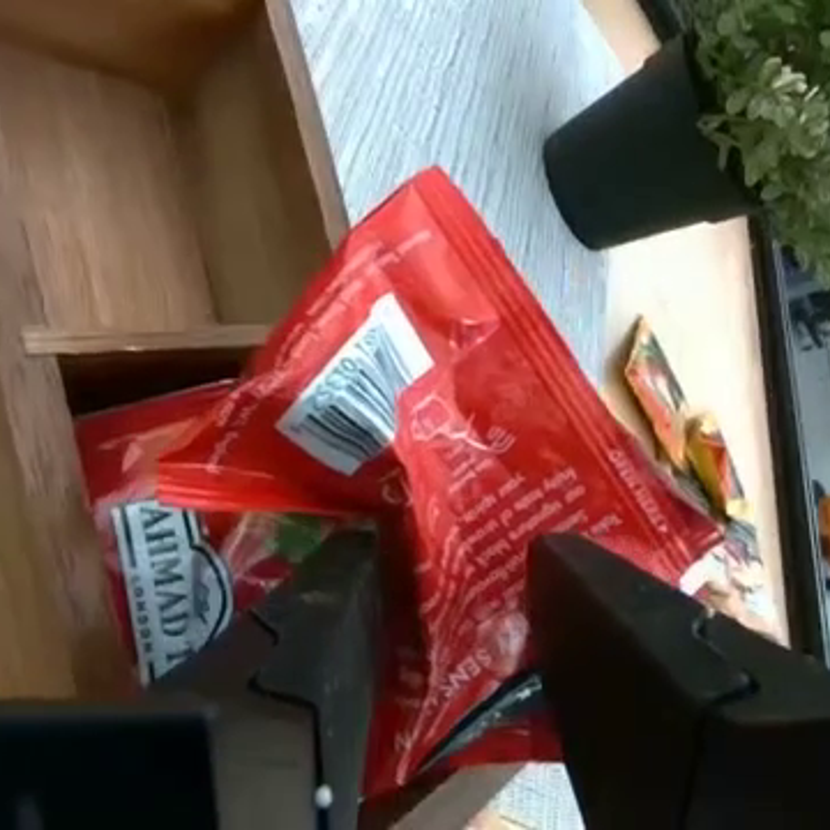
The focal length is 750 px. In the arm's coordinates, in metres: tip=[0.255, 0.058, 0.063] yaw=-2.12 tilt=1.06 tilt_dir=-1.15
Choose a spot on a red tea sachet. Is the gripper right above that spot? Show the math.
Red tea sachet: at (446, 439)
Spot straight below the gripper: (454, 544)
Gap right in the image ≈ -0.009 m
Gap up in the image ≈ 0.011 m
Image right, in the arm's axes = (cos(yaw), sin(yaw)) = (cos(-2.12), sin(-2.12)) = (-0.522, -0.853)
Image up, in the arm's axes = (-sin(yaw), cos(yaw)) = (0.853, -0.522)
Move = gap right · image right + gap up · image up = -0.009 · (-0.522, -0.853) + 0.011 · (0.853, -0.522) = (0.014, 0.002) m
Target = tip + move = (0.255, 0.058) + (0.014, 0.002) = (0.269, 0.060) m
Distance to move = √(0.014² + 0.002²) = 0.014 m
Lined up (within 0.02 m)? 0.014 < 0.02, so yes
